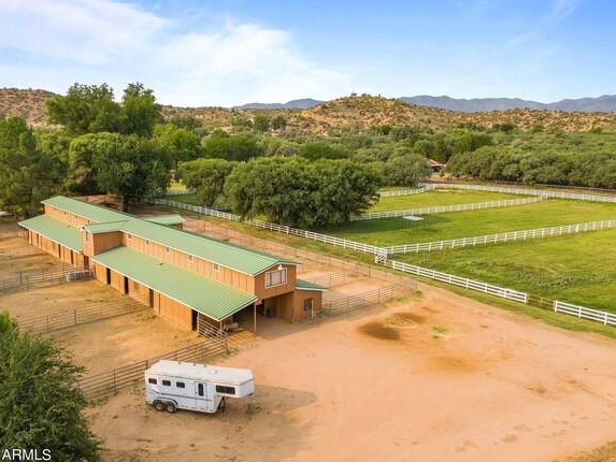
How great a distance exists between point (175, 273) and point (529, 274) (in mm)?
26793

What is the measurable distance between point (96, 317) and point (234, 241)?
19.1 metres

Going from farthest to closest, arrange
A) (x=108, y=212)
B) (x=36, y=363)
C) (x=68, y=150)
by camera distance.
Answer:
(x=68, y=150)
(x=108, y=212)
(x=36, y=363)

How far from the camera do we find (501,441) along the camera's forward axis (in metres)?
16.4

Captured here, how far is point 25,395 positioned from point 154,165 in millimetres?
48846

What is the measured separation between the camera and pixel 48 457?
12.2m

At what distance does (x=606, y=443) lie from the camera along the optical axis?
16.3 meters

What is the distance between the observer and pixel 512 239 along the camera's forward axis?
156 feet

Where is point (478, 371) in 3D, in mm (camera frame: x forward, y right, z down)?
(21459, 7809, 6403)

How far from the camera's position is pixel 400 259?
1586 inches

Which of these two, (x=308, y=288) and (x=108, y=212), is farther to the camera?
(x=108, y=212)

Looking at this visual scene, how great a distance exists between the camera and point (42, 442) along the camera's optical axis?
12.3m

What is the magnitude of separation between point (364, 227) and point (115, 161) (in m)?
31.3

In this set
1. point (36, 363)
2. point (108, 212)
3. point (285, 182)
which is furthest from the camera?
point (285, 182)

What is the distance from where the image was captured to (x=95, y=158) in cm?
5638

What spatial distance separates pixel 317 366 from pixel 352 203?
31916 millimetres

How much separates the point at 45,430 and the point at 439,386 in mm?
14731

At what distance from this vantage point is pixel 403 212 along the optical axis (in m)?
63.2

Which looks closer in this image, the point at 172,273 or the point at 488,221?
the point at 172,273

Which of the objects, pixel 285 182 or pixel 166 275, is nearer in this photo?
pixel 166 275

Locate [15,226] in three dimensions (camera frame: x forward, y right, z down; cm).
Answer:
(5219, -3274, -55)

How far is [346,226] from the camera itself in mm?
54569

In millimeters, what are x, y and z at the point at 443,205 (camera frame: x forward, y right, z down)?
(69702, 20268, -3789)
